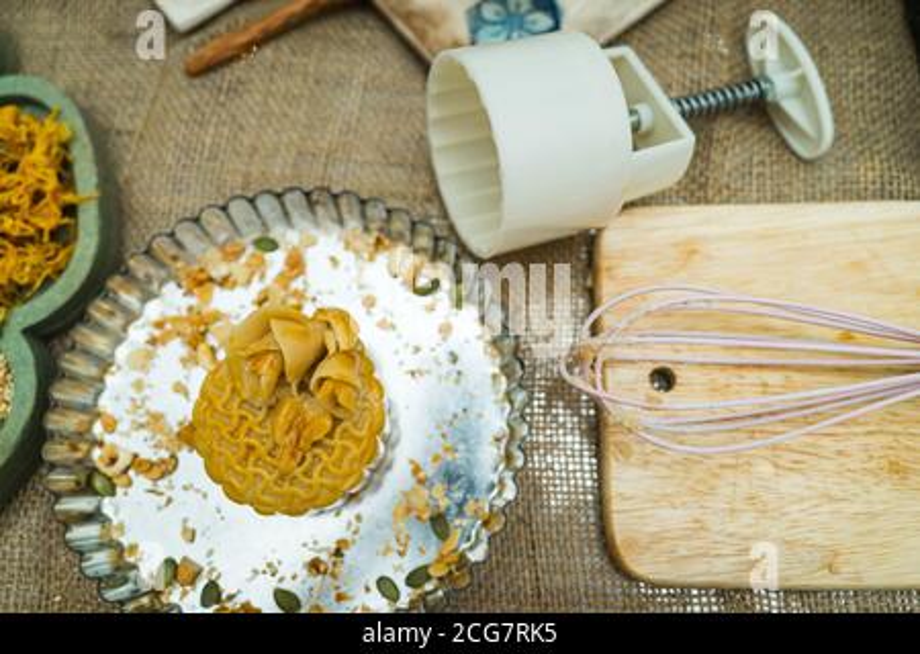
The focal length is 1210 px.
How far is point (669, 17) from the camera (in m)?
0.48
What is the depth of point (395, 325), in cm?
42.7
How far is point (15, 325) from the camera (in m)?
0.41
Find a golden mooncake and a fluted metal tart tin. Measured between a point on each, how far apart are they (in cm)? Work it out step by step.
Golden mooncake: at (289, 411), depth ≈ 37.5 cm
Fluted metal tart tin: at (424, 426), depth ≈ 41.6 cm
Offset in the image plane ≈ 4.1 cm
Depth offset = 41.6 - 37.5 = 4.1 cm
Distance = √(offset in the image plane² + depth offset²) = √(4.1² + 4.1²) = 5.8 cm
